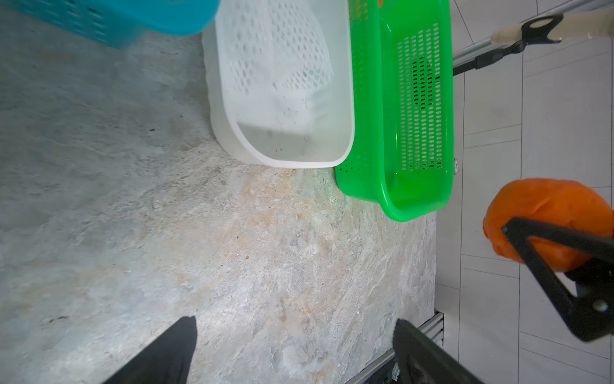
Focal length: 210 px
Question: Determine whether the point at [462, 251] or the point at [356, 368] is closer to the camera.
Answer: the point at [356, 368]

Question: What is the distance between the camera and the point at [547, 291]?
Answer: 16.8 cm

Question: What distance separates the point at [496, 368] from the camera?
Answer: 56.9 cm

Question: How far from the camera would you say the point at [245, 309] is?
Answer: 23.7 cm

